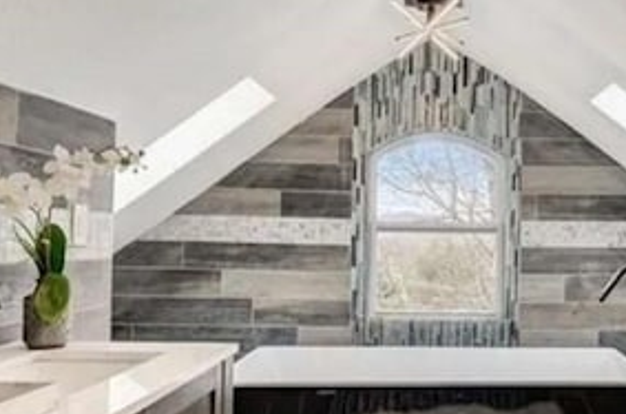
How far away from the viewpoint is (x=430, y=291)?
217 inches

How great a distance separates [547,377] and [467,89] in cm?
210

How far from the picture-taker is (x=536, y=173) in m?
5.33

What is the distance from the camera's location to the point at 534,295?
5.29m

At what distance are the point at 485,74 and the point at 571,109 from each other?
2.25 feet

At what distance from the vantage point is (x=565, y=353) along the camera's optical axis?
186 inches

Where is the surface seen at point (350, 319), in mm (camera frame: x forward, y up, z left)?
(5476, -732, -255)

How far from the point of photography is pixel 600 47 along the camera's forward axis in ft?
12.1

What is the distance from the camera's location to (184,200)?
5.44 m

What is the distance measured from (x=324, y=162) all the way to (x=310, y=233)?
466mm

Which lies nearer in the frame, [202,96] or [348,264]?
[202,96]

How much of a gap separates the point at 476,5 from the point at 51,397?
3069 millimetres

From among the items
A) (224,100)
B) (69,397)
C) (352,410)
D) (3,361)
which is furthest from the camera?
(224,100)

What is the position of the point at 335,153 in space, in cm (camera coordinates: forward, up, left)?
(551, 34, -16)

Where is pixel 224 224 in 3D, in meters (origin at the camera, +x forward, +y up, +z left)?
(5.55, -0.11, 0.54)

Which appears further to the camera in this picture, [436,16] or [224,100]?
[224,100]

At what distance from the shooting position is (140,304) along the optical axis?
18.4 feet

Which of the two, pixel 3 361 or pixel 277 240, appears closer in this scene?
pixel 3 361

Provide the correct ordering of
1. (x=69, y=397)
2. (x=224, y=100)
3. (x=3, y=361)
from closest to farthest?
(x=69, y=397), (x=3, y=361), (x=224, y=100)

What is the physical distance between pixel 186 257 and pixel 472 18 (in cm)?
238

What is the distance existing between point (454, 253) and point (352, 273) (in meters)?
0.68

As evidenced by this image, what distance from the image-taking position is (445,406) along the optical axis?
3598mm

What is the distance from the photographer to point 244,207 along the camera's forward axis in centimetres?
554
